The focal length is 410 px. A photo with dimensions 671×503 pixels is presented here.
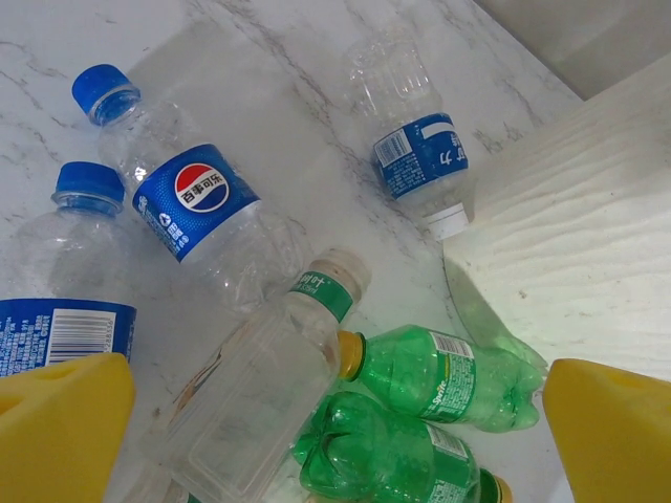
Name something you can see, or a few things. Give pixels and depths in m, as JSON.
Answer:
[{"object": "green label", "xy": [323, 294], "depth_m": 0.249}]

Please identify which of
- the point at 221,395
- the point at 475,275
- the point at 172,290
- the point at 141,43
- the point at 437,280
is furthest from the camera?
the point at 437,280

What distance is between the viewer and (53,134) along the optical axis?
232 millimetres

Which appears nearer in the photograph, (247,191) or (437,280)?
(247,191)

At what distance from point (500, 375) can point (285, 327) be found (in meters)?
0.160

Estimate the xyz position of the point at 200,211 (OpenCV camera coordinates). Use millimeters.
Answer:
(-67, -19, 206)

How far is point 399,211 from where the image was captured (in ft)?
1.135

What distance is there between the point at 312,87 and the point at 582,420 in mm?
303

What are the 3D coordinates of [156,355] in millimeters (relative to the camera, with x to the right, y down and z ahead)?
(-102, 61, 235)

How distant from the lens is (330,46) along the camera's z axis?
0.346 m

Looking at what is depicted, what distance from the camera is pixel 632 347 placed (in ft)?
0.793

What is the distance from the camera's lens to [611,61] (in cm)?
52.3

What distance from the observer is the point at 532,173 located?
289mm

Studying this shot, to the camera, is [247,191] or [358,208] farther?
[358,208]

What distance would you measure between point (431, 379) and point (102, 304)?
19.0 cm

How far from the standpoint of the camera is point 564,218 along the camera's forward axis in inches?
10.01

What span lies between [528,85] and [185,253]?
1.491ft

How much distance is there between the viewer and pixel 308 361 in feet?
0.746
